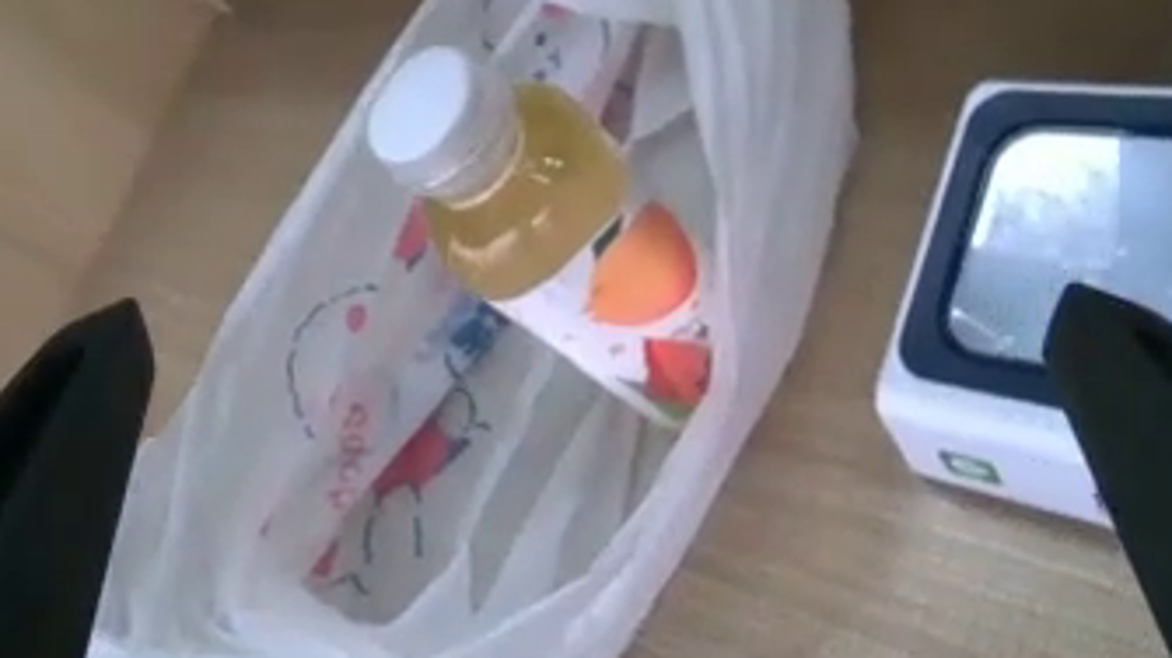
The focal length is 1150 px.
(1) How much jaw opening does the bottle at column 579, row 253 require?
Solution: 6 cm.
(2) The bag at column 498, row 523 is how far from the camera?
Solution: 43 cm.
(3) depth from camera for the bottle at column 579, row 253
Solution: 34 cm.
